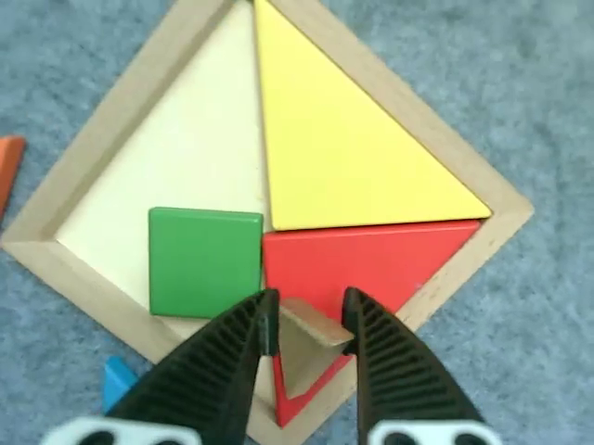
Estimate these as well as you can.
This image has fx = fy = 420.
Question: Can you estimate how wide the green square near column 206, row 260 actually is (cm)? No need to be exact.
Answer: roughly 4cm

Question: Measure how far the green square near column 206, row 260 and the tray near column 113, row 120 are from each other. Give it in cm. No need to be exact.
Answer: roughly 5cm

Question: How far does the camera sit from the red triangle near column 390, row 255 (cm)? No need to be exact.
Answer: roughly 13cm

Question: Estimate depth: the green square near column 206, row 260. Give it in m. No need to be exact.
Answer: roughly 0.13m

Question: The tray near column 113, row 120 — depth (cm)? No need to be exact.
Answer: roughly 13cm

